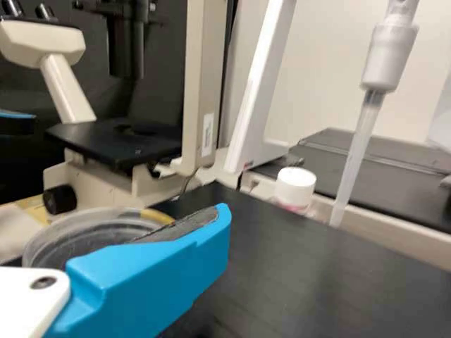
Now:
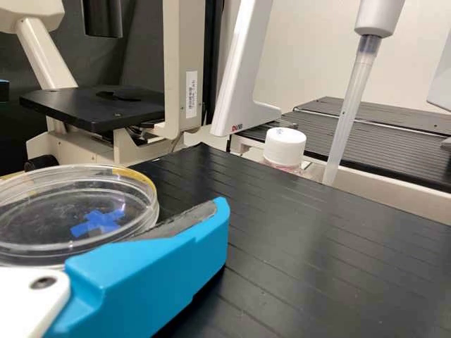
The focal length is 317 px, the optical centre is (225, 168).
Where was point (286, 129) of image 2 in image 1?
[297, 169]
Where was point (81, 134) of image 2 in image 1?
[99, 165]
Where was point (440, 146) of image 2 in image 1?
[440, 185]
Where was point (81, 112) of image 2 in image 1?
[101, 147]
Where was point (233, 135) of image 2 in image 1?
[244, 172]
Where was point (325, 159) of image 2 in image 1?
[331, 198]
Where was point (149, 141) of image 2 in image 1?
[162, 173]
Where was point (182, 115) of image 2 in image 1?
[199, 153]
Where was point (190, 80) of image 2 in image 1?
[207, 122]
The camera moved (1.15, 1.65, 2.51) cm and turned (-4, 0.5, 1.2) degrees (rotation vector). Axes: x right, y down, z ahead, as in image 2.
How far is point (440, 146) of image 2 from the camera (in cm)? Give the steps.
Same point in image 1: (440, 185)
Lens distortion: small
With the camera's turn undone = (440, 185) rotated by (4, -0.5, -1.2) degrees = (436, 158)
Disparity in y = 158 − 146 = 12 px
Pixels from centre = 158 − 168 = -10 px
Depth = (focal length × move down − pixels from centre × move ahead) / disparity = (317 × 1.65 − (-10) × 2.51) / 12 = (523.05 − (-25.1)) / 12 = 548.15 / 12 = 45.7 cm
